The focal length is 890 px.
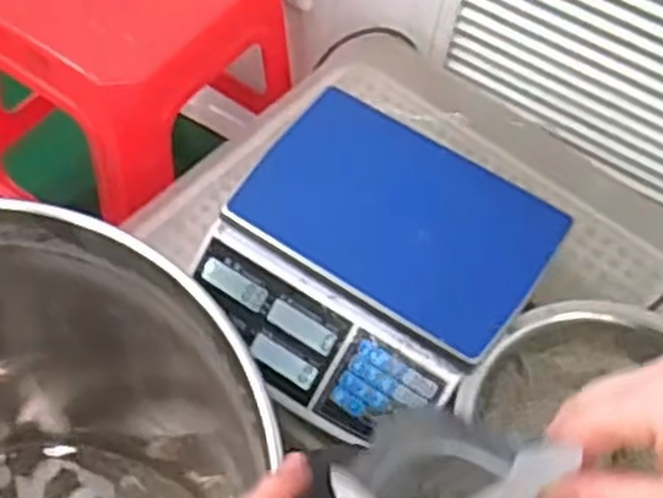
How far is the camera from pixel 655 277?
37.62 inches

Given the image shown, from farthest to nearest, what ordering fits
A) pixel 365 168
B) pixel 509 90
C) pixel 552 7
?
pixel 509 90 → pixel 552 7 → pixel 365 168

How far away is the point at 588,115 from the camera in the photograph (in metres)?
1.126

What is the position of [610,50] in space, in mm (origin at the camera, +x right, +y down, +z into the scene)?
(324, -230, 1053)

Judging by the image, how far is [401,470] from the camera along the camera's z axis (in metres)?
0.407

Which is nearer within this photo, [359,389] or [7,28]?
[359,389]

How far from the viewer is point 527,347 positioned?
0.816 meters

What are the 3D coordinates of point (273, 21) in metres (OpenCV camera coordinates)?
(-0.068, -0.270, 1.060)

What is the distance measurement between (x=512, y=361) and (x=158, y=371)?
1.049 ft

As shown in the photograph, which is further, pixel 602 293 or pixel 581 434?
pixel 602 293

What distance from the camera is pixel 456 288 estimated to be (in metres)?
0.788

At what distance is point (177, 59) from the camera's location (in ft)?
3.068

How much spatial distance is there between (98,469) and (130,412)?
0.266 feet

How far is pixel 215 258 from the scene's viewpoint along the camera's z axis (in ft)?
2.661

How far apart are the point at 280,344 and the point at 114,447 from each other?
45.6 cm

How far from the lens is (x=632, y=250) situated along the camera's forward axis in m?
0.991

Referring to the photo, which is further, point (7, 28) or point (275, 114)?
point (275, 114)

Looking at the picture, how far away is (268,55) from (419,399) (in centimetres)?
53.1

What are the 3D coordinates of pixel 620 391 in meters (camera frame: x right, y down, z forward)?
(0.128, 0.063, 0.403)

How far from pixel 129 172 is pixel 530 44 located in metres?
0.510

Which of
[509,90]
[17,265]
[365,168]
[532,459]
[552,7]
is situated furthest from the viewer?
[509,90]

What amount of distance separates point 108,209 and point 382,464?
687 mm

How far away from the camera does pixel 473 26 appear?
3.659ft
